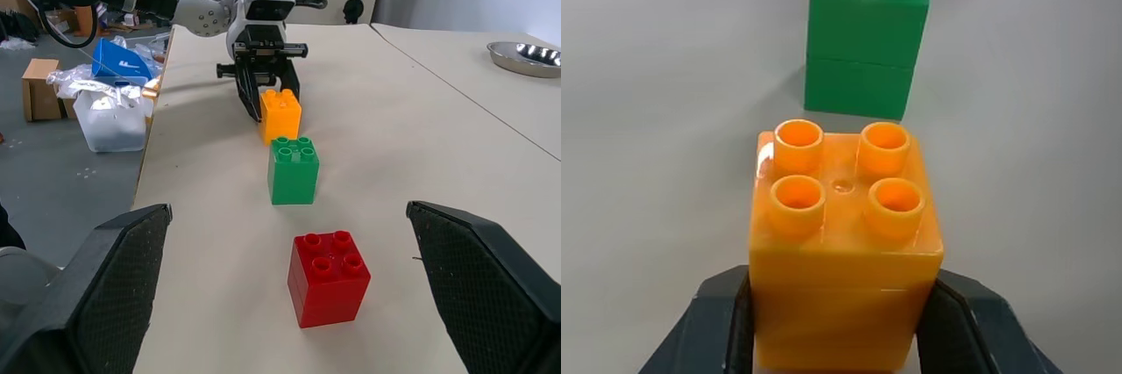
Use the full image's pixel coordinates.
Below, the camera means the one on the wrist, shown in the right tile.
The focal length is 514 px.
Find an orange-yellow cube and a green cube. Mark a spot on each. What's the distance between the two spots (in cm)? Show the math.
Orange-yellow cube: pixel (842, 257), depth: about 8.5 cm
Green cube: pixel (867, 30), depth: about 15.5 cm
Offset in the image plane: about 6.9 cm
Depth offset = 15.5 - 8.5 = 7.0 cm
Total distance = sqrt(offset in the image plane^2 + depth offset^2) = sqrt(6.9^2 + 7.0^2) = 9.8 cm
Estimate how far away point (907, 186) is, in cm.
8.7
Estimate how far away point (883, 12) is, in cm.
14.9
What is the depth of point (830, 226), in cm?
8.7
